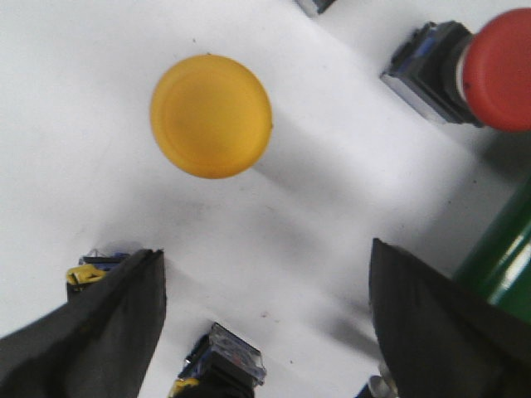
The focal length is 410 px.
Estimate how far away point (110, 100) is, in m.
0.196
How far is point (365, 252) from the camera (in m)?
0.225
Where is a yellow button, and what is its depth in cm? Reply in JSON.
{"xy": [211, 107], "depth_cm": 12.6}
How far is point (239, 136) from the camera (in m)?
0.129
